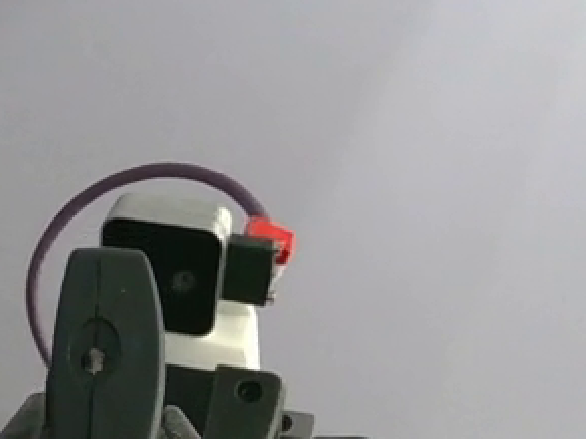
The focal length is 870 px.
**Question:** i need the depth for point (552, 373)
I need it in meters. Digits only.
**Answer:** 0.863

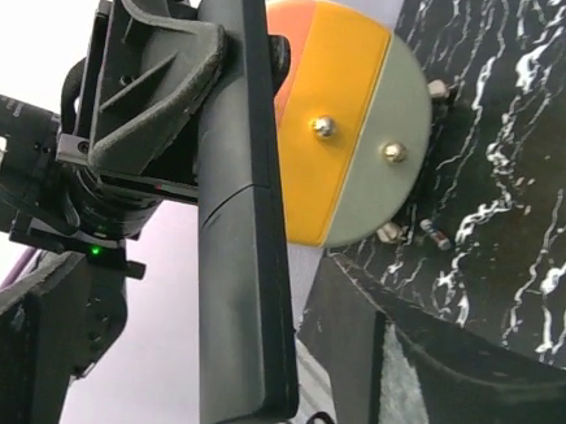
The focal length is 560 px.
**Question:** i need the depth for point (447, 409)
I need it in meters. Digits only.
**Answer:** 0.067

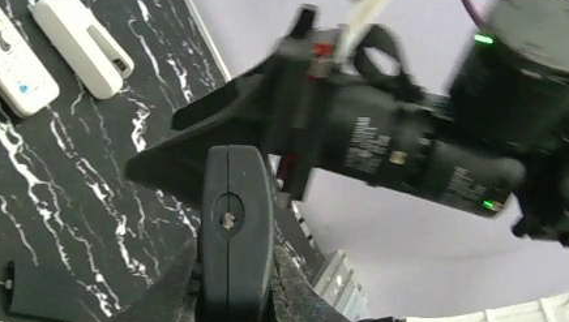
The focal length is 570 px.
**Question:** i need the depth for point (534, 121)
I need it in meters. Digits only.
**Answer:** 0.266

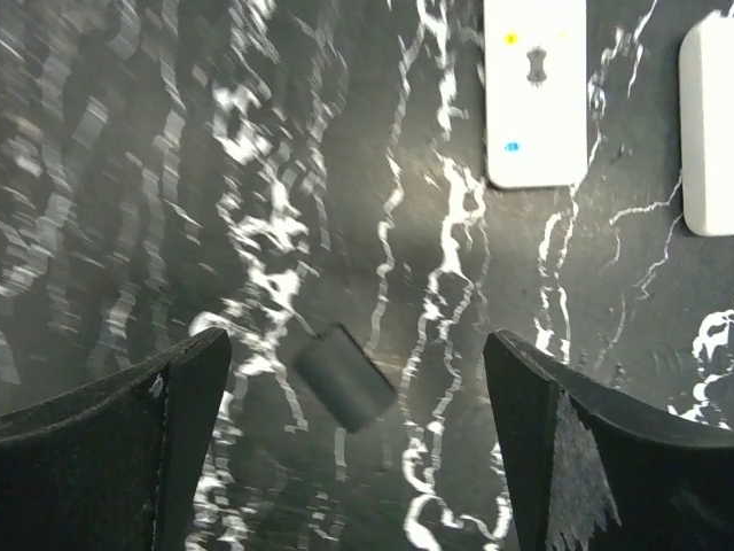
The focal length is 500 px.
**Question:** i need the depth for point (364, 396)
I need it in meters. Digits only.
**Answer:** 0.295

